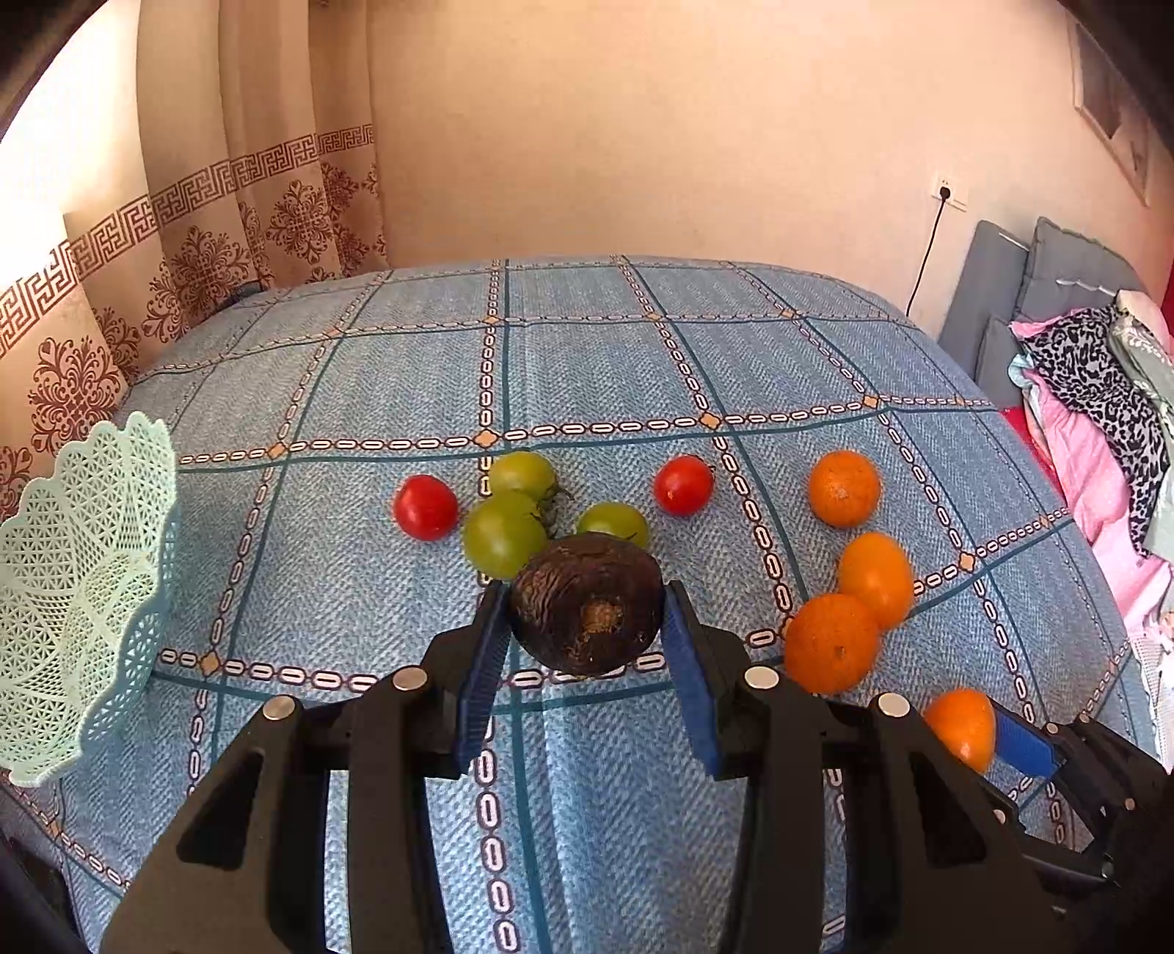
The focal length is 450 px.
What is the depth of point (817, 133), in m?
0.753
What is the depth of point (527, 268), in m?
0.416
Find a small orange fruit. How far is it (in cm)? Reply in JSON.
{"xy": [833, 637], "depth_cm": 13.7}
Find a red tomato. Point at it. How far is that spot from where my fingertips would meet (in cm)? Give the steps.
Where the fingertips would meet: at (581, 599), depth: about 13.1 cm
Red tomato: at (425, 511), depth: about 18.4 cm
Ahead = object depth - fingertip depth = 18.4 - 13.1 = 5.3 cm
Right of the fingertips: about -6.6 cm
Down from the fingertips: about -2.2 cm
Distance = sqrt(ahead^2 + right^2 + down^2) = sqrt(5.3^2 + (-6.6)^2 + (-2.2)^2) = 8.7 cm
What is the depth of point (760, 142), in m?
0.788
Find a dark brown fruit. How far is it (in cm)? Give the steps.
Position in the image: (588, 601)
Edges: (586, 533), (586, 675)
Size in the image = 675 - 533 = 142 px
Real size: about 3.8 cm
Depth = focal length * real size / size in the image = 450 * 3.8 / 142 = 12.0 cm
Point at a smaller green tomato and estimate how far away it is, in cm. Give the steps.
Position in the image: (613, 518)
Edges: (584, 513), (648, 529)
Size in the image = sqrt((648 - 584)^2 + (529 - 513)^2) = 66 px
Real size: about 2.6 cm
Depth = focal length * real size / size in the image = 450 * 2.6 / 66 = 17.7 cm
